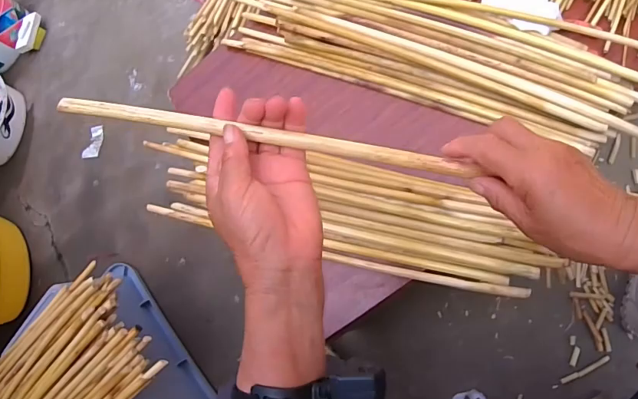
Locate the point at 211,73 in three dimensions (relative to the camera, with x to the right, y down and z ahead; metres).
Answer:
(-0.168, -0.191, 0.698)

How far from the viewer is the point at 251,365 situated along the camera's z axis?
0.302m

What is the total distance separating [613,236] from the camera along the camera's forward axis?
250 mm

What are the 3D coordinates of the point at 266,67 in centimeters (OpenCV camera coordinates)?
(-7.8, -19.0, 66.7)

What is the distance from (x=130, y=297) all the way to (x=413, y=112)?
2.198 feet

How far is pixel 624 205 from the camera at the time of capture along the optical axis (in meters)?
0.255

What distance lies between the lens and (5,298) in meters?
0.937

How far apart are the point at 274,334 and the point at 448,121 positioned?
372 mm

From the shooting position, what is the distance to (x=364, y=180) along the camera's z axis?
1.845 feet

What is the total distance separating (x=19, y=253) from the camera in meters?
1.016

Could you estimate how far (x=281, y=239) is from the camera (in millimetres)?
302

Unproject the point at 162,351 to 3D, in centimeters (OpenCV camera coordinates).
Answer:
(-30.6, 29.4, 84.6)

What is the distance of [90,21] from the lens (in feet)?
3.656

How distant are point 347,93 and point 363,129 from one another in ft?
0.186

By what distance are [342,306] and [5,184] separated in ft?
3.685

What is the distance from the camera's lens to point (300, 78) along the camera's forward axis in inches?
25.18

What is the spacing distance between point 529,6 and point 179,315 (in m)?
0.841
